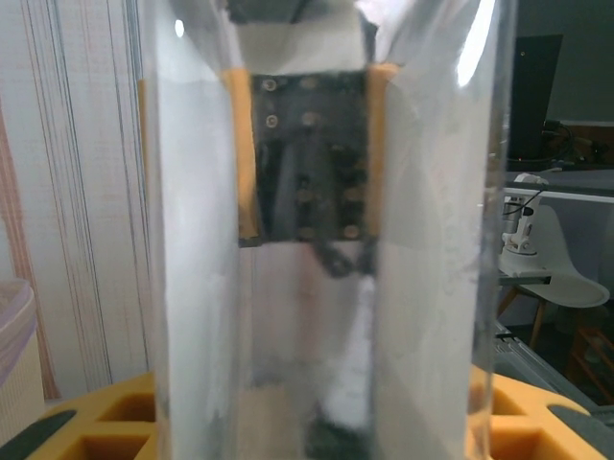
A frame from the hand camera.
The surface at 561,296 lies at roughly 1.67 metres from the camera.
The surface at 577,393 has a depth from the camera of 0.74 metres.
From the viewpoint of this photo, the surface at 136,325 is 0.73 metres away.
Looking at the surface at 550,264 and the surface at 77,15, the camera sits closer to the surface at 77,15.
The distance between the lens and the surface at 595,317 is 1.81 metres.
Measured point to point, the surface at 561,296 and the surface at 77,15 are 1.97 metres apart.
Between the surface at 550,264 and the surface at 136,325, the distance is 1.54 metres.
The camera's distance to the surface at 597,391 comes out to 1.57 metres.
